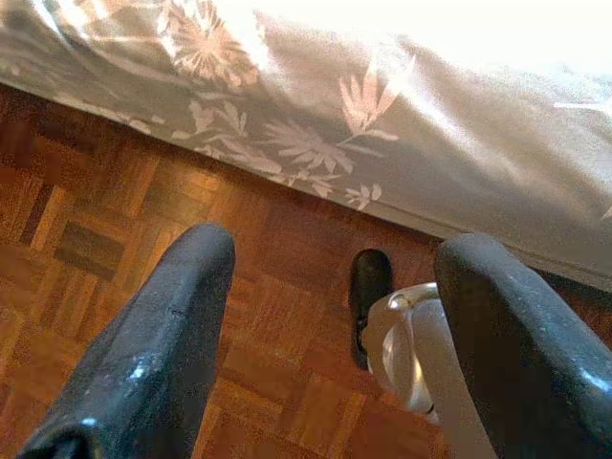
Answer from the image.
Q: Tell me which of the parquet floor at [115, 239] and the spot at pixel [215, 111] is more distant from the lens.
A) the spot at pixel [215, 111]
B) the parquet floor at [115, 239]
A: B
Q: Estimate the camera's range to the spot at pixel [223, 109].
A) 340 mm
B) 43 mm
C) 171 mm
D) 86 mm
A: A
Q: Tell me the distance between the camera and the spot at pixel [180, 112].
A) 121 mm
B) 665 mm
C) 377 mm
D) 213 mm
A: C
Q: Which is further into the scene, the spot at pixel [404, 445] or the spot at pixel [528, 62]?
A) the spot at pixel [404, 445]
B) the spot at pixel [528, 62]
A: A
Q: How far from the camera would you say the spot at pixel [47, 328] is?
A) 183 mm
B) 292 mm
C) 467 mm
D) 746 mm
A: D
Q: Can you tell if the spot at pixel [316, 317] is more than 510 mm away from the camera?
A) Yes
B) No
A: A
